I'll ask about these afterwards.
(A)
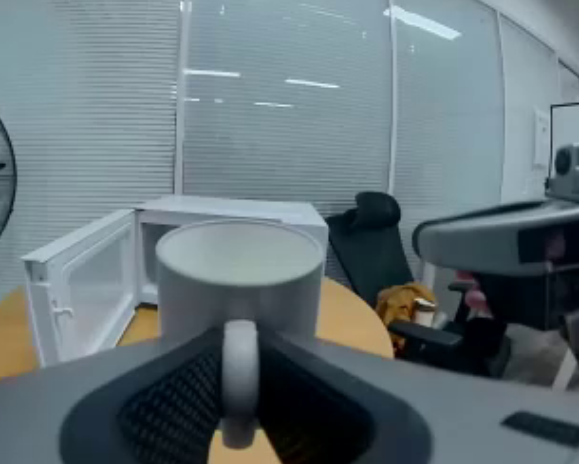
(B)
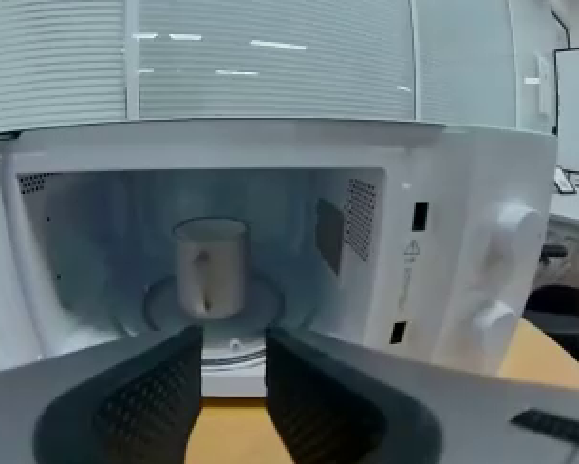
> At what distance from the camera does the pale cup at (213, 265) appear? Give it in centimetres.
26.7 centimetres
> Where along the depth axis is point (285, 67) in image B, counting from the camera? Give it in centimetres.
80.4 centimetres
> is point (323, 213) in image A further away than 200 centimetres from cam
No
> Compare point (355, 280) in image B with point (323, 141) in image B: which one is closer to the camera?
Point (323, 141) in image B
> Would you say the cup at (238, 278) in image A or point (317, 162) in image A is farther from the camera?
Point (317, 162) in image A
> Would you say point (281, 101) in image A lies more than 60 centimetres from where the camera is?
Yes
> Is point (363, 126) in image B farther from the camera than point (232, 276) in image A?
Yes
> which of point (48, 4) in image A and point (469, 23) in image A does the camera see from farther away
Point (469, 23) in image A
